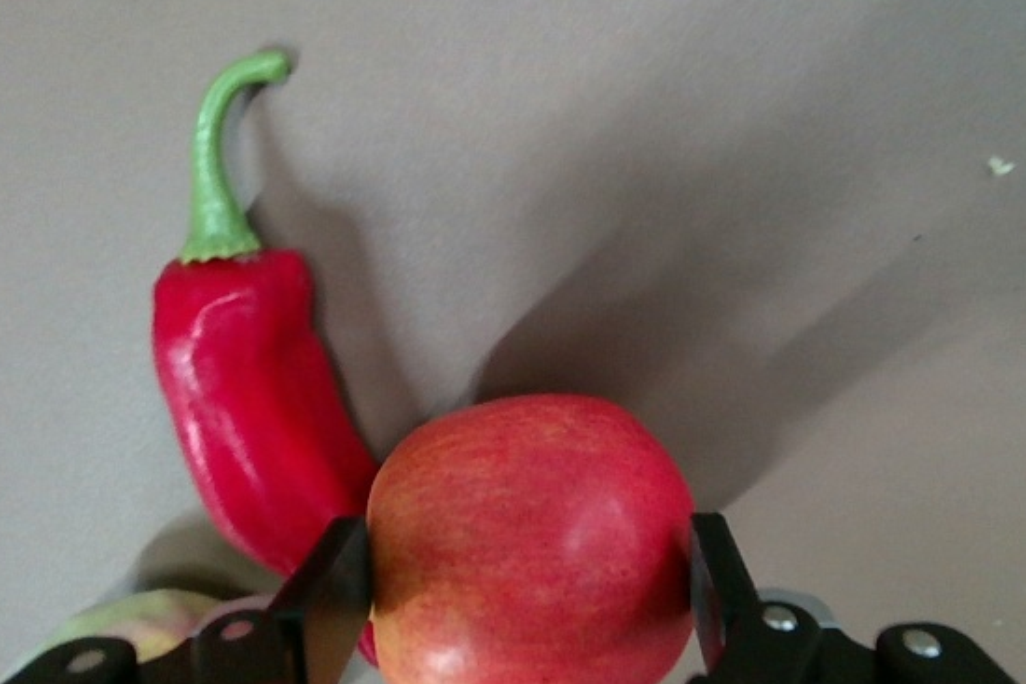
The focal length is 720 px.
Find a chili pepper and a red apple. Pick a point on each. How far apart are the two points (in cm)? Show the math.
Chili pepper: pixel (247, 390), depth ≈ 16.3 cm
Red apple: pixel (530, 552), depth ≈ 13.8 cm
Offset in the image plane ≈ 7.1 cm
Depth offset = 16.3 − 13.8 = 2.5 cm
Straight-line distance = √(offset in the image plane² + depth offset²) = √(7.1² + 2.5²) = 7.5 cm
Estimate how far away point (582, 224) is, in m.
0.180
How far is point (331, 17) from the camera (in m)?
0.170
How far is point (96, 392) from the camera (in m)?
0.214
